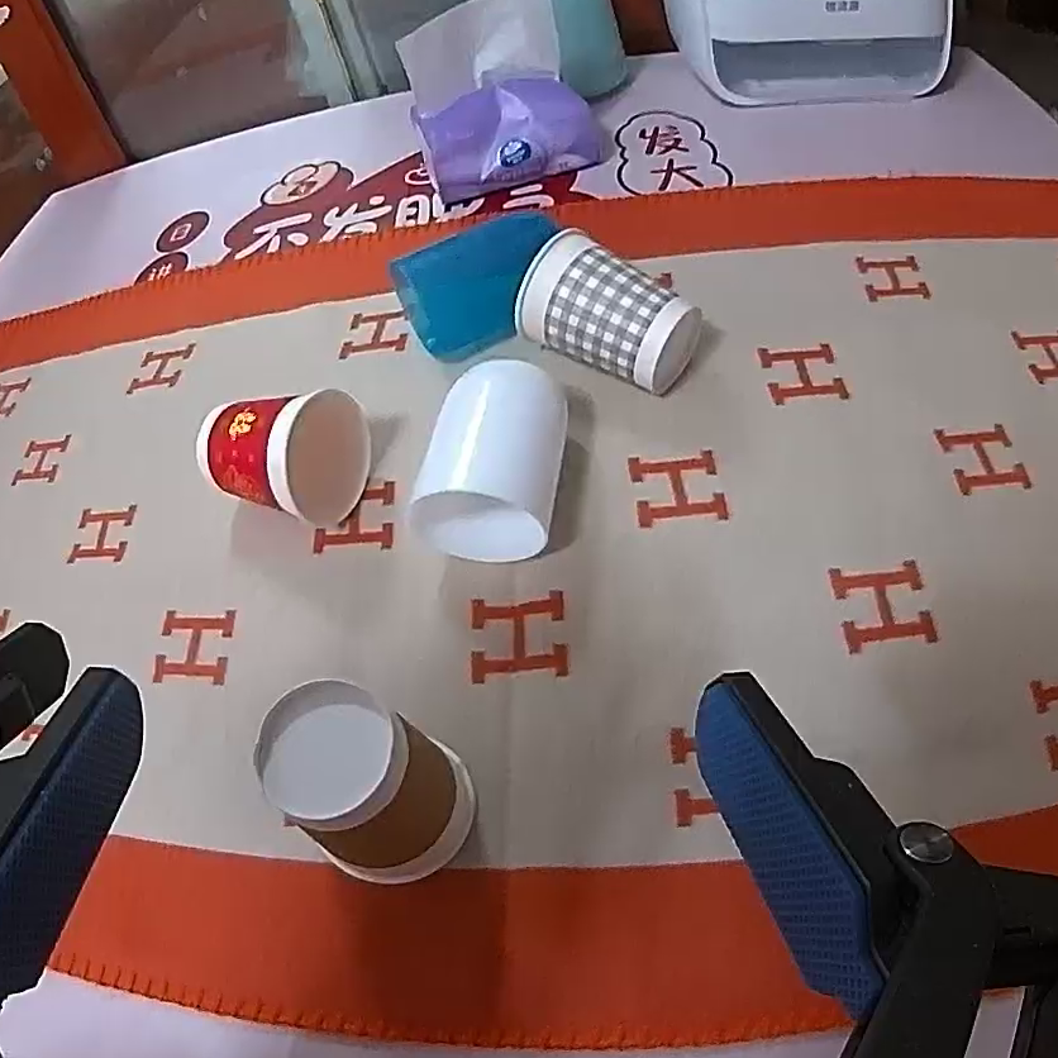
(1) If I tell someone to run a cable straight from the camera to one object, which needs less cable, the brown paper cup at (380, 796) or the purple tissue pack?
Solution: The brown paper cup
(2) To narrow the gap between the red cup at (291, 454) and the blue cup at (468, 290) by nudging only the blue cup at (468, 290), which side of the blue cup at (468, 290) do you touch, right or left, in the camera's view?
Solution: Right
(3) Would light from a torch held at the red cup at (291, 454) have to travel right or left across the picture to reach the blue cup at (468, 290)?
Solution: Right
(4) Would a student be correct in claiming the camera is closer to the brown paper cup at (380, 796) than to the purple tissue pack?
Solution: Yes
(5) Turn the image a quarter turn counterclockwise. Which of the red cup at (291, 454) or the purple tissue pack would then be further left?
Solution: The purple tissue pack
